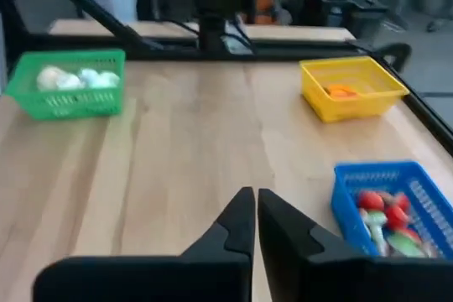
the depth move for the blue basket at (394, 177) to reach the yellow basket at (357, 72), relative to the camera, is farther
Toward the blue basket at (394, 177), the yellow basket at (357, 72) must move in the image in this vertical direction: down.
For it to be horizontally centred in the picture, the blue basket at (394, 177) would have to travel to the left.
The direction the yellow basket at (357, 72) must move sideways to be horizontally centred in the image is left.
